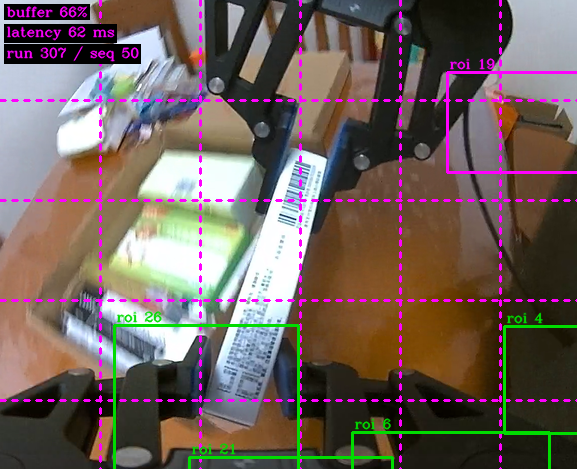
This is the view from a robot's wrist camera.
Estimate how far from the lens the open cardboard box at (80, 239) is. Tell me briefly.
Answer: Around 380 millimetres.
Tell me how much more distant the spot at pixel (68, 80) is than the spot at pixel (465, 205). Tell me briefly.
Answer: My estimate is 821 millimetres.
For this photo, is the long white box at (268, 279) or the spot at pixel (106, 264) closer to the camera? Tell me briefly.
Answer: It's the long white box at (268, 279).
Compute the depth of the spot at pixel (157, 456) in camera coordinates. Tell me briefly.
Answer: Somewhere near 56 millimetres.
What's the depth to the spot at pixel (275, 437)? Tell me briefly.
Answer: Looks like 307 millimetres.
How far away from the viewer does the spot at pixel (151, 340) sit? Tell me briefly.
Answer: It's 323 millimetres away.
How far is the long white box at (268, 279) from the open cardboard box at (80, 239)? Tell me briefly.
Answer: My estimate is 323 millimetres.
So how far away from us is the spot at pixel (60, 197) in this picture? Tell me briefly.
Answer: Around 612 millimetres.
